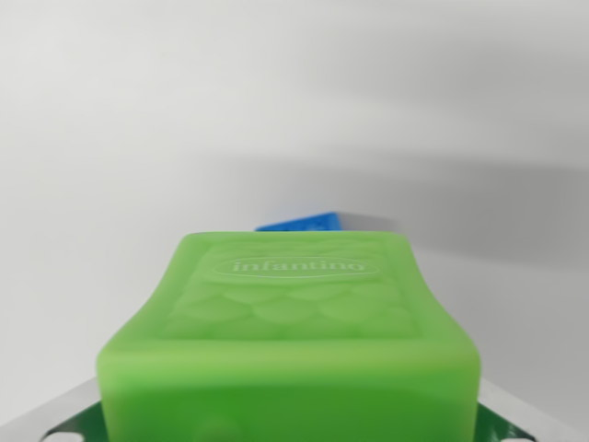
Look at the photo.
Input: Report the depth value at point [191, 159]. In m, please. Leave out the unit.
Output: 0.283
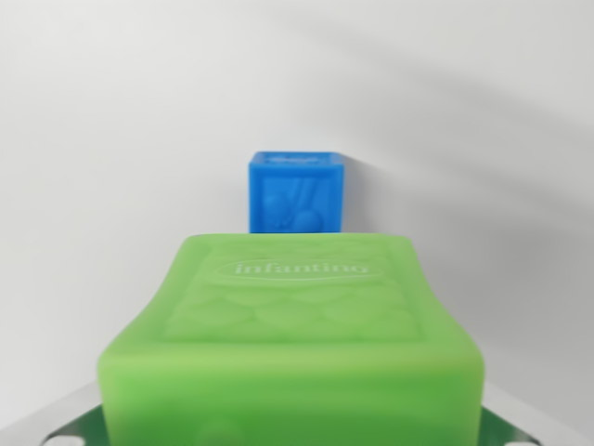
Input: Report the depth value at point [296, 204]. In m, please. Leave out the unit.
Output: 0.266
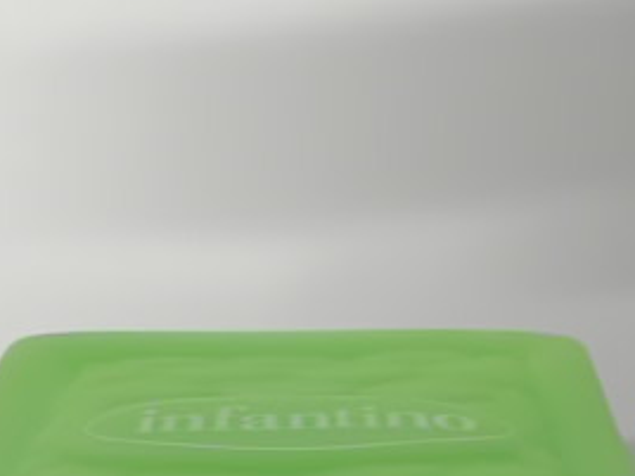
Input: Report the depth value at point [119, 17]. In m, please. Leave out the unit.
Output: 0.254
